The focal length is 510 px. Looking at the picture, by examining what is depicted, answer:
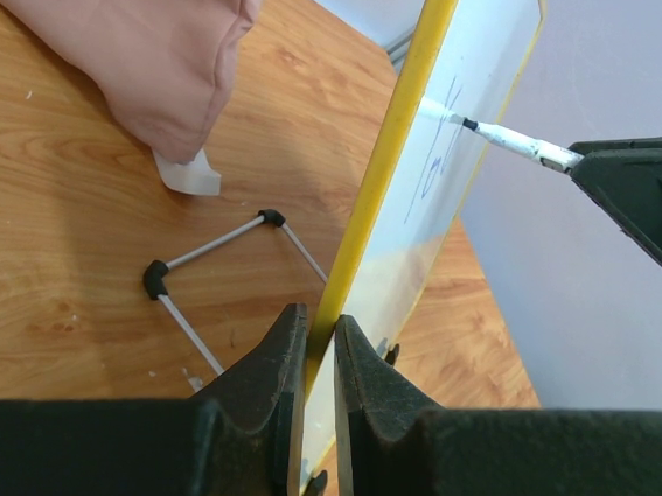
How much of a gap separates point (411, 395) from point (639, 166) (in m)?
0.182

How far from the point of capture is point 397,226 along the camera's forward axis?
156mm

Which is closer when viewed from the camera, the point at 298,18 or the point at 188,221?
the point at 188,221

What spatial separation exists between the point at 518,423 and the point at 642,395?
0.876 meters

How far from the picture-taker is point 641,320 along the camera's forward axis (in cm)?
75.6

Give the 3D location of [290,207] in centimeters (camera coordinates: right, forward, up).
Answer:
(-3.7, 45.1, 3.6)

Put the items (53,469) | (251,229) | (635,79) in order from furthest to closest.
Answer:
(635,79)
(251,229)
(53,469)

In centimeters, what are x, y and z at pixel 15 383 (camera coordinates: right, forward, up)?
(-14.0, 21.8, -6.0)

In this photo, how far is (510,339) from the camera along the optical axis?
788mm

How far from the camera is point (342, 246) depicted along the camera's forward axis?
0.128 m

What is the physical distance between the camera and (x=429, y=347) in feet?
1.813

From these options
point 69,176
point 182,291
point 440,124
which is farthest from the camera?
point 182,291

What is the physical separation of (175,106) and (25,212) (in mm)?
108

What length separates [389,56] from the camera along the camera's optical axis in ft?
3.161

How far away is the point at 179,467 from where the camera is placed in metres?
0.031

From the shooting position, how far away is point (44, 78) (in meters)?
0.300

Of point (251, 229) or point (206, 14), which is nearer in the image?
point (206, 14)

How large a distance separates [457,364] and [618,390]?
354mm

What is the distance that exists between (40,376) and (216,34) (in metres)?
0.212

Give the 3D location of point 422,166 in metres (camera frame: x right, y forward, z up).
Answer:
(0.027, 0.152, 0.024)

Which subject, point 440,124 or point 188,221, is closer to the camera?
point 440,124

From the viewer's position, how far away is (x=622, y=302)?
76.9 cm

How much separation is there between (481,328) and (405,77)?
25.37 inches
